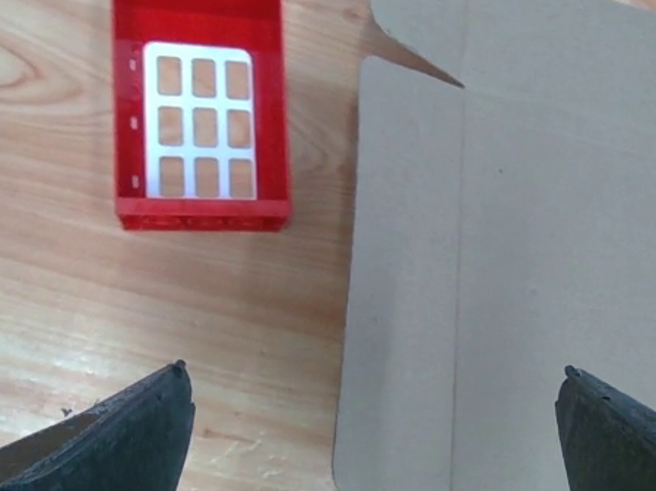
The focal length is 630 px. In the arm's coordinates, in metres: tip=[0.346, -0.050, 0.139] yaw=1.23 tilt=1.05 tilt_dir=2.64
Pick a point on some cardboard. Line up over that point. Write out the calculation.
Cardboard: at (639, 219)
Where the gripper would land: (291, 386)
Error right in the picture ≈ 0.143 m
Error up in the picture ≈ 0.075 m
Picture right, in the arm's axes = (cos(yaw), sin(yaw)) = (cos(1.23), sin(1.23)) = (0.334, 0.942)
Picture up, in the arm's axes = (-sin(yaw), cos(yaw)) = (-0.942, 0.334)
Move = error right * picture right + error up * picture up = 0.143 * (0.334, 0.942) + 0.075 * (-0.942, 0.334) = (-0.023, 0.160) m
Goal = tip + move = (0.346, -0.050) + (-0.023, 0.160) = (0.323, 0.110) m
Length of the move = sqrt((-0.023)^2 + 0.160^2) = 0.162 m
Lined up before moving (within 0.02 m)? 0.162 >= 0.02, so no
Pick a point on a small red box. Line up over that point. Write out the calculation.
Small red box: at (195, 16)
Where the gripper would land: (291, 386)
Error right in the picture ≈ -0.049 m
Error up in the picture ≈ 0.156 m
Picture right, in the arm's axes = (cos(yaw), sin(yaw)) = (cos(1.23), sin(1.23)) = (0.334, 0.942)
Picture up, in the arm's axes = (-sin(yaw), cos(yaw)) = (-0.942, 0.334)
Move = error right * picture right + error up * picture up = -0.049 * (0.334, 0.942) + 0.156 * (-0.942, 0.334) = (-0.163, 0.006) m
Goal = tip + move = (0.346, -0.050) + (-0.163, 0.006) = (0.183, -0.044) m
Length of the move = sqrt((-0.163)^2 + 0.006^2) = 0.163 m
Lined up before moving (within 0.02 m)? 0.163 >= 0.02, so no
